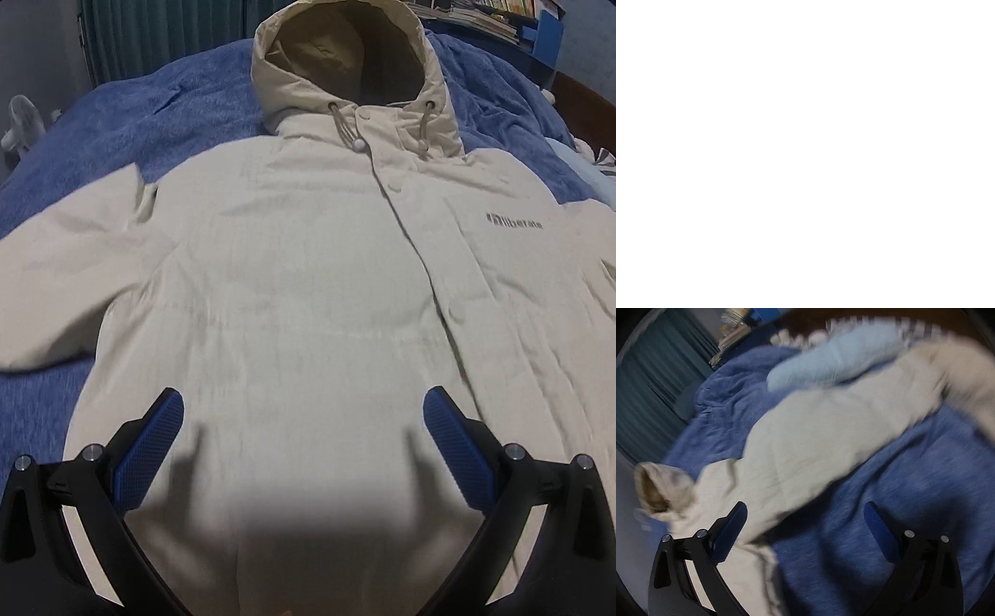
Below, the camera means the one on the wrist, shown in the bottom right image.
The nearer to the camera, of the surface at (832, 584) and the pale blue pillow at pixel (829, 358), is the surface at (832, 584).
From the viewpoint of this photo, the surface at (842, 570) is 10.6 cm away.
Checking the surface at (771, 423) against the surface at (879, 415), the farther from the camera turns out to be the surface at (771, 423).
The distance separating the pale blue pillow at pixel (829, 358) and the surface at (894, 510) is roughly 35.5 cm.
